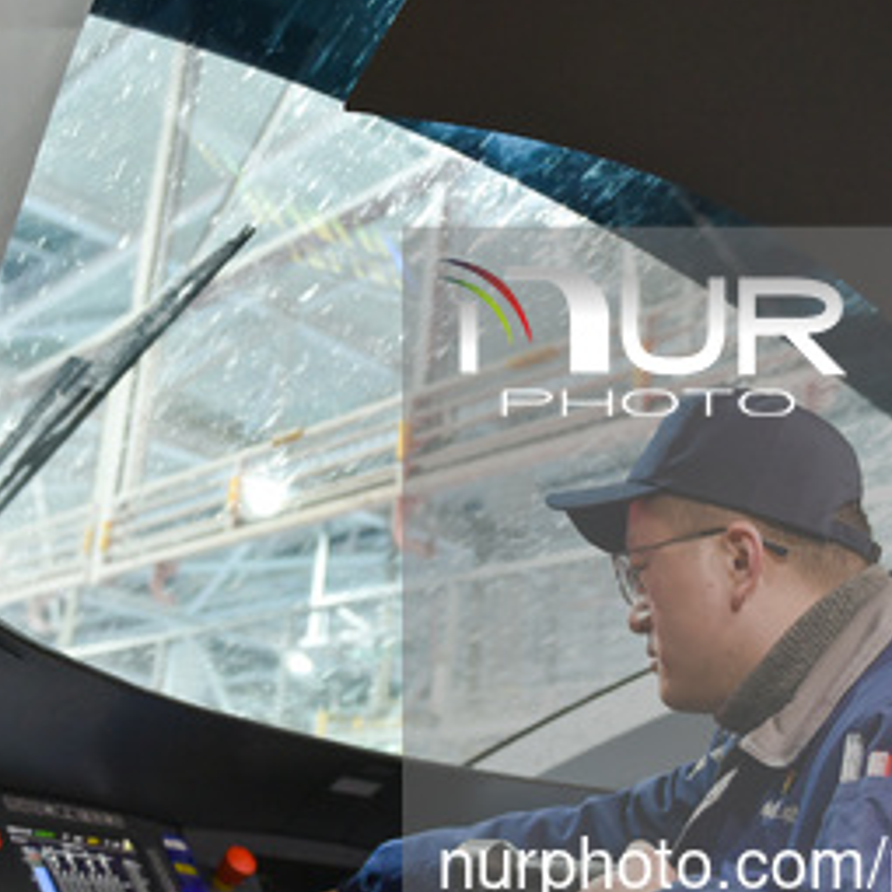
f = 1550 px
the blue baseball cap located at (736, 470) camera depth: 1.30 m
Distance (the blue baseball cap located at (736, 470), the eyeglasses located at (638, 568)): 0.12 m
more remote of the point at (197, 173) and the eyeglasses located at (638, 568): the point at (197, 173)
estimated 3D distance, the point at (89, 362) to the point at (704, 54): 0.69 m
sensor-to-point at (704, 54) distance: 1.56 m
